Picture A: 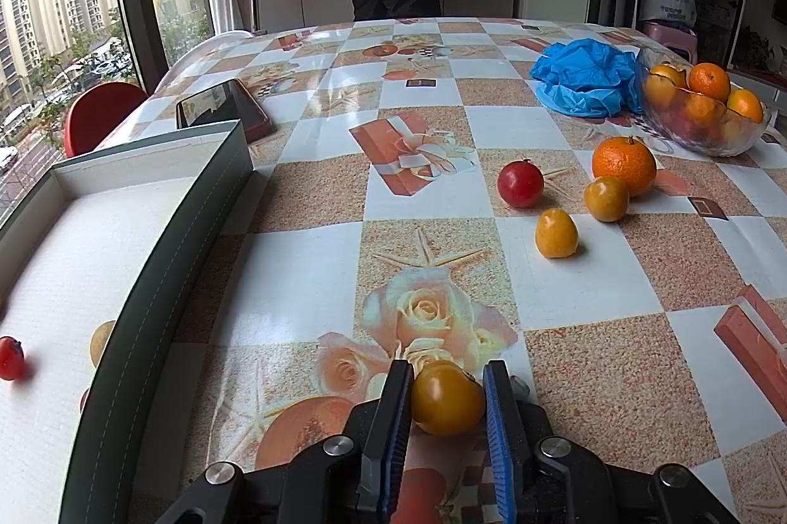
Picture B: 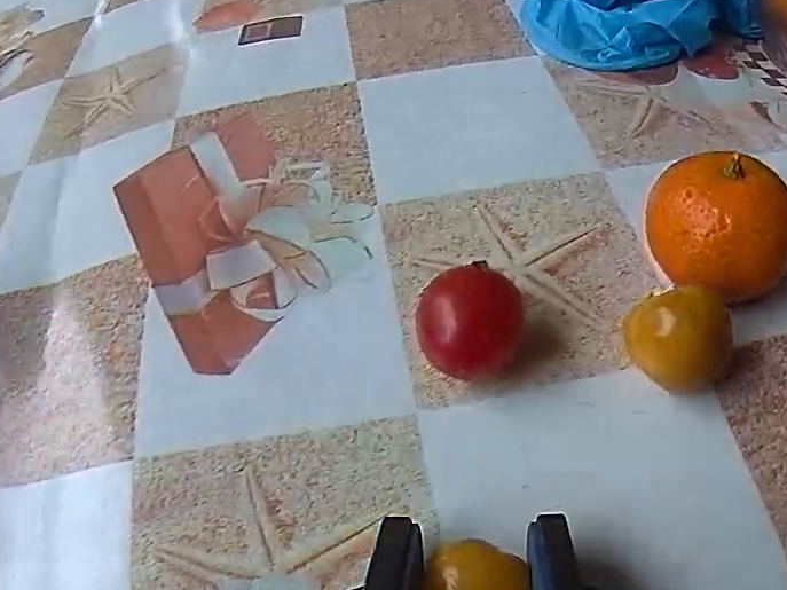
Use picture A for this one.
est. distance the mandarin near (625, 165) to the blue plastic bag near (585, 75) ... 13 cm
